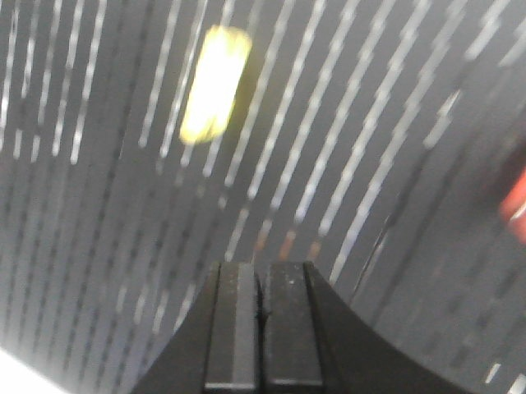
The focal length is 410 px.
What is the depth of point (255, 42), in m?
0.233
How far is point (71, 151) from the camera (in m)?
0.290
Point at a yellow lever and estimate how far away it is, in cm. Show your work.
Location: (216, 83)
Edge pixels: (193, 81), (235, 93)
Span in the image = √((235 − 193)² + (93 − 81)²) = 44 px
Physical span ≈ 2.3 cm
Depth = focal length × physical span ÷ span in the image = 410 × 2.3 ÷ 44 = 21.4 cm
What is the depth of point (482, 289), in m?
0.225
